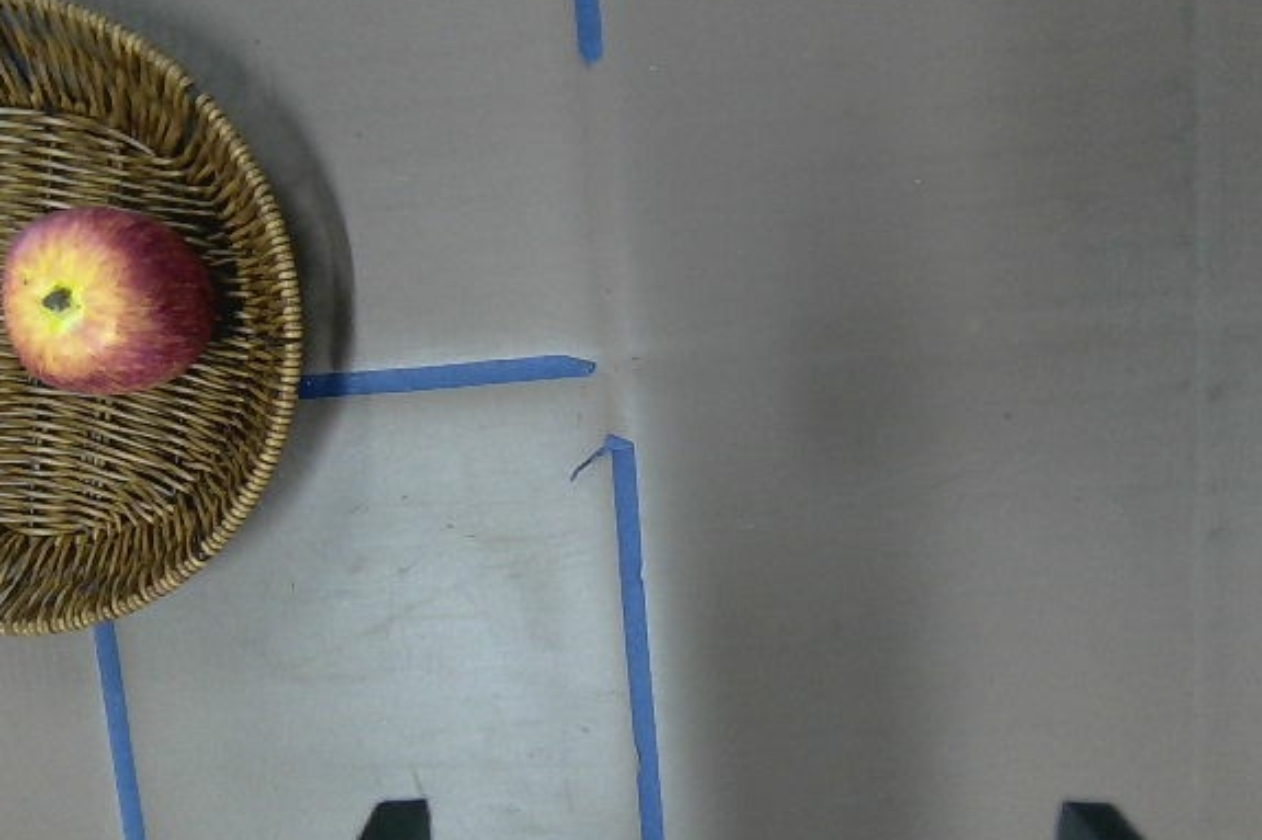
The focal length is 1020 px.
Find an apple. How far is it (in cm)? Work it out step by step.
Position in the image: (108, 292)
Endpoints: (108, 207), (108, 393)
Size in pixels = 393 - 207 = 186 px
Actual size: about 6.9 cm
Depth = focal length * actual size / size in pixels = 1020 * 6.9 / 186 = 37.8 cm
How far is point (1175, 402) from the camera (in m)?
0.415
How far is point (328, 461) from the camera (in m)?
0.431
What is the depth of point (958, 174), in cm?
40.6
